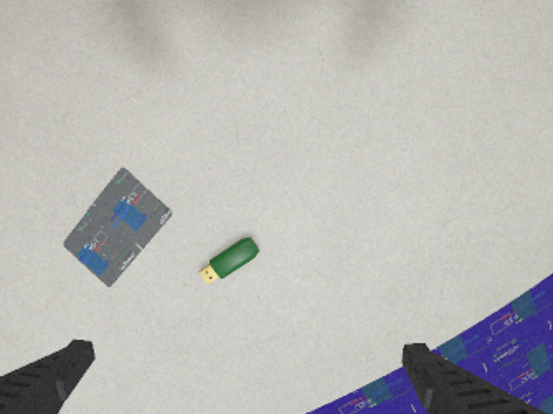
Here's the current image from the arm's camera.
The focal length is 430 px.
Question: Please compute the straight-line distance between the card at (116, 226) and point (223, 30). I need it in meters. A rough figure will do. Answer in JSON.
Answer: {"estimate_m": 0.17}

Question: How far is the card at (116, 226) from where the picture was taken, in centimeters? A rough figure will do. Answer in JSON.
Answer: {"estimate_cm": 32}

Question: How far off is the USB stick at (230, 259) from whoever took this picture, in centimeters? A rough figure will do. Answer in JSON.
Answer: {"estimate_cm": 32}

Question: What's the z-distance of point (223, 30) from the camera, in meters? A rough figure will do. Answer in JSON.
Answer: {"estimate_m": 0.30}

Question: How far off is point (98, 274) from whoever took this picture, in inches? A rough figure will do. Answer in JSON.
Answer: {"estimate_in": 13}

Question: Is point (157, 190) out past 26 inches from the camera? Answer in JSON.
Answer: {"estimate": false}

